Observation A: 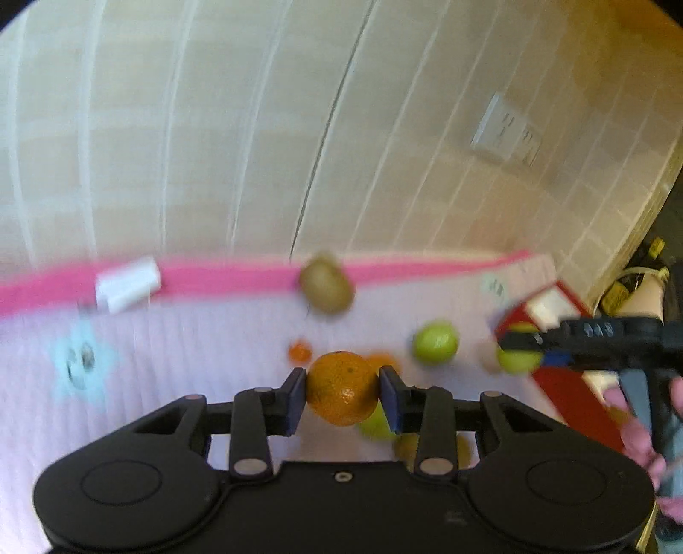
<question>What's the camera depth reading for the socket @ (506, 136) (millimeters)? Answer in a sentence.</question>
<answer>The range from the camera to the socket @ (506, 136) is 369 mm.</answer>
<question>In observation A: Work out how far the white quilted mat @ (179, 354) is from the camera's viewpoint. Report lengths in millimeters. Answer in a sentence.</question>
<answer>The white quilted mat @ (179, 354) lies at roughly 240 mm from the camera.</answer>
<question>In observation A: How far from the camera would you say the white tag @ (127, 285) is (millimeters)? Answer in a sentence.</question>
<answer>Looking through the camera, the white tag @ (127, 285) is about 232 mm away.</answer>
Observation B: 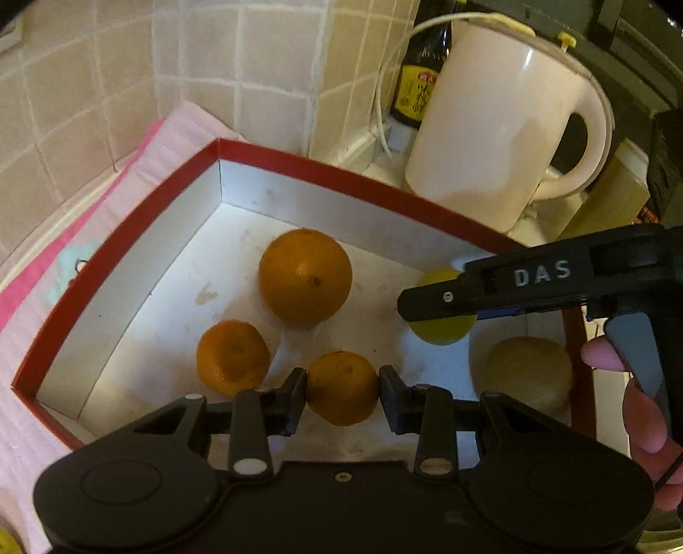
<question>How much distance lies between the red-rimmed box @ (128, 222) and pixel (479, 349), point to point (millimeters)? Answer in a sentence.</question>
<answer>In the real scene, the red-rimmed box @ (128, 222) and pixel (479, 349) are separated by 256 mm, point to point.</answer>
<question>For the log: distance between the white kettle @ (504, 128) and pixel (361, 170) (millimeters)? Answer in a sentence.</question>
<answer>The distance from the white kettle @ (504, 128) to pixel (361, 170) is 194 mm.</answer>
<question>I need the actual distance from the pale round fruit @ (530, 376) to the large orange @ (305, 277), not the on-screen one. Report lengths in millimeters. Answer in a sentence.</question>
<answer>The distance of the pale round fruit @ (530, 376) from the large orange @ (305, 277) is about 150 mm.</answer>
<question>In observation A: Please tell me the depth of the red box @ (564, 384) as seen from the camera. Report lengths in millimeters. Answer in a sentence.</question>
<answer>The red box @ (564, 384) has a depth from the camera of 344 mm.</answer>
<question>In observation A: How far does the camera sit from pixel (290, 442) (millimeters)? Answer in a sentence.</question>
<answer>Looking through the camera, pixel (290, 442) is about 224 mm away.</answer>
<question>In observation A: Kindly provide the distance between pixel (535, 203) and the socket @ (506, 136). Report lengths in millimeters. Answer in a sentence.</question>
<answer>Measured in 3D, the distance from pixel (535, 203) to the socket @ (506, 136) is 247 mm.</answer>
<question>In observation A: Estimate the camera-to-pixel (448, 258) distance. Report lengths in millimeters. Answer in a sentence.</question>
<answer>In camera coordinates, pixel (448, 258) has a depth of 505 mm.</answer>
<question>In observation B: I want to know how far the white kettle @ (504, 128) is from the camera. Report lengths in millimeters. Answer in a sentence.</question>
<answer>The camera sees the white kettle @ (504, 128) at a depth of 248 mm.</answer>
